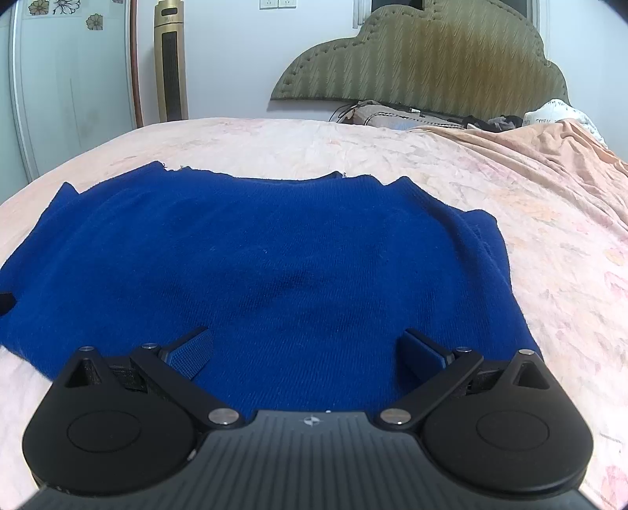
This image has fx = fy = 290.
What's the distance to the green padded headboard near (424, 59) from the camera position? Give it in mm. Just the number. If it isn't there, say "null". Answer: 1089
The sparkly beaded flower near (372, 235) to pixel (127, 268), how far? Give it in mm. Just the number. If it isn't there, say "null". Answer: null
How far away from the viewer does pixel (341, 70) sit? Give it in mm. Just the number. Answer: 1153
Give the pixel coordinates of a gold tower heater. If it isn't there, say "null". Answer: (171, 59)
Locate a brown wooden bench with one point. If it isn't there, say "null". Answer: null
